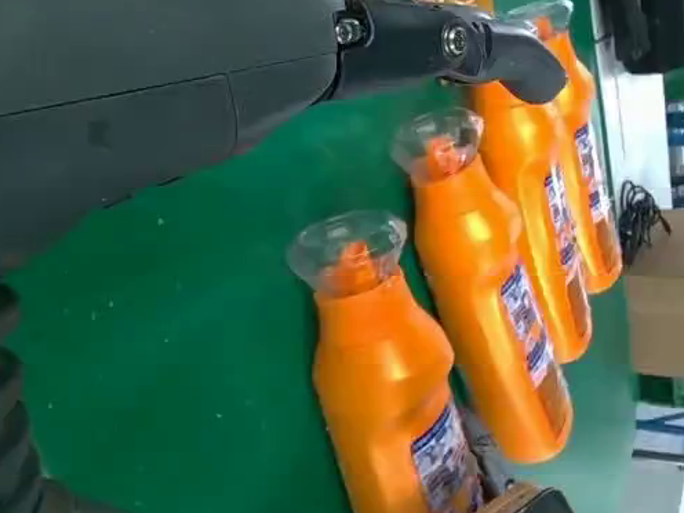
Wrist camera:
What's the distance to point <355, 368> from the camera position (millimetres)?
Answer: 291 mm.
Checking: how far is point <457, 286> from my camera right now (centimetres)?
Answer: 36.0 cm.
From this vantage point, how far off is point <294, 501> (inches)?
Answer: 12.5 in.
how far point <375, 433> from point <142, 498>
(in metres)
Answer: 0.108 m.
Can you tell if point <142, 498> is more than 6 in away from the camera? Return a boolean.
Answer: True
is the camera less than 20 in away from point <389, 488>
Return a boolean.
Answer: True
